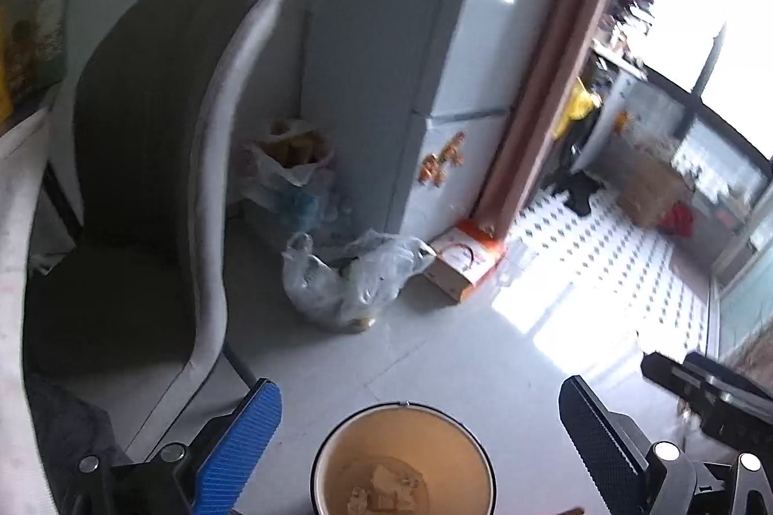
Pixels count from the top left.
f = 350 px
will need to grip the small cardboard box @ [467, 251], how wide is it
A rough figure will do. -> Roughly 22 cm.
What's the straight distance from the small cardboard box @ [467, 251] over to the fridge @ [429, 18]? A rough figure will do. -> Roughly 77 cm.
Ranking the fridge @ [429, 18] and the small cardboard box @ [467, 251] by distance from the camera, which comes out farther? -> The small cardboard box.
